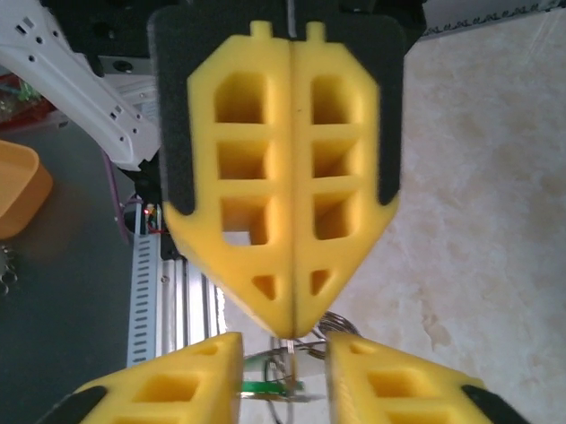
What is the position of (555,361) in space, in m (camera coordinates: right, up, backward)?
(0.315, -0.173, -0.401)

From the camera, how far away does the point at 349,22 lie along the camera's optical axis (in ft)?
0.243

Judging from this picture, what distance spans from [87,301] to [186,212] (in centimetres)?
54.9

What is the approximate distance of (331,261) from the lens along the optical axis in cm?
7.7

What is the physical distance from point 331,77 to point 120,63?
7.2 cm

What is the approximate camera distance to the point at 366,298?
467 millimetres

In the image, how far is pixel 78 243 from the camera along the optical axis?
1.885 ft

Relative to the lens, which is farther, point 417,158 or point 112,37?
point 417,158

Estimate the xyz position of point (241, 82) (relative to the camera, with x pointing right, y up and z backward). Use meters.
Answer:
(-0.008, 0.026, -0.072)

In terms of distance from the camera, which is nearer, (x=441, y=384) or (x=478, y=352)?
(x=441, y=384)

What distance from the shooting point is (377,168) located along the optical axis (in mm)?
78

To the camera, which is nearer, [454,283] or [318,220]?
[318,220]

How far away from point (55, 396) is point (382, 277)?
470 millimetres

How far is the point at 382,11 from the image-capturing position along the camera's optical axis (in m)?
0.108

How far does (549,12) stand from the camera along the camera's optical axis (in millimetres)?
661

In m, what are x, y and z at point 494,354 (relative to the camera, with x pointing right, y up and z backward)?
(0.252, -0.170, -0.414)

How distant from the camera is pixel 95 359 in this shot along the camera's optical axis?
48.2 centimetres

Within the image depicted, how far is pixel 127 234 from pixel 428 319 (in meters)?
0.465

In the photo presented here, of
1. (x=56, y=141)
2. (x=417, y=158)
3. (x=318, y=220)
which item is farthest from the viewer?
(x=56, y=141)

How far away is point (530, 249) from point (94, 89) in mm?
568

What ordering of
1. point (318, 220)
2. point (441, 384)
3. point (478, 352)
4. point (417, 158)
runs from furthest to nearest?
point (417, 158) > point (478, 352) > point (318, 220) > point (441, 384)

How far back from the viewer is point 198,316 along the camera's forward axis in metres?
0.490

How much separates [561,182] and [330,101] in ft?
1.883
